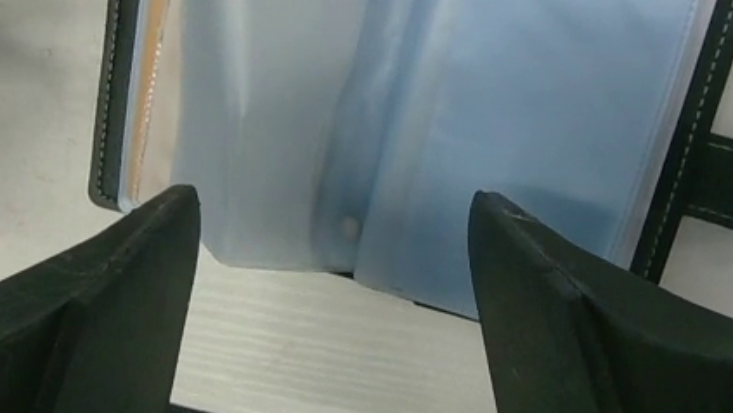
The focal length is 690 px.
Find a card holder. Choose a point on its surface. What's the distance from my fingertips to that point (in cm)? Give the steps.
Where the fingertips would meet: at (333, 201), depth ≈ 14.9 cm
Card holder: at (387, 52), depth ≈ 17.0 cm
Forward = object depth - fingertip depth = 17.0 - 14.9 = 2.1 cm
Right of the fingertips ≈ 1.3 cm
Down from the fingertips ≈ -3.4 cm
Distance = √(forward² + right² + down²) = √(2.1² + 1.3² + (-3.4)²) = 4.2 cm
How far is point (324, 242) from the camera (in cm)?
18.4
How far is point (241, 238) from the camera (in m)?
0.183
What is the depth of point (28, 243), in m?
0.217
